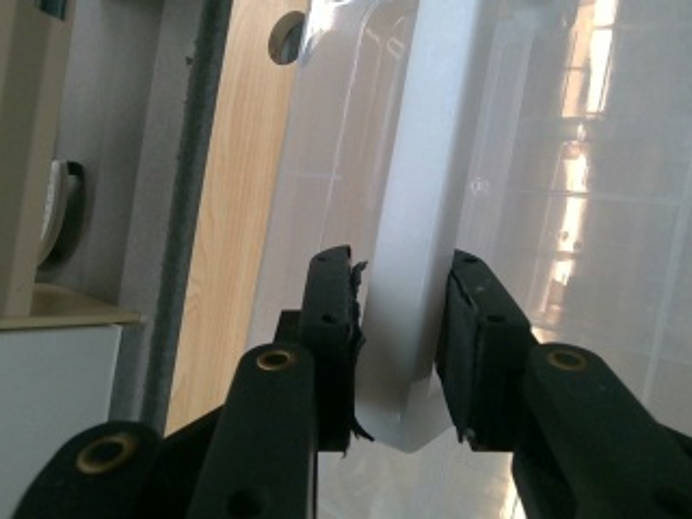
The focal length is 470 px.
Relative to the camera, the surface at column 280, row 364 sits at a depth of 79 millimetres.
Relative to the camera, the surface at column 31, row 422 sits at a depth of 1250 millimetres.
Relative to the camera, the surface at column 431, row 128 sits at a depth of 102 millimetres.
Relative to the camera, the surface at column 126, row 444 sits at a depth of 64 millimetres.
Relative to the camera, the surface at column 42, row 373 sits at a depth of 1258 millimetres.
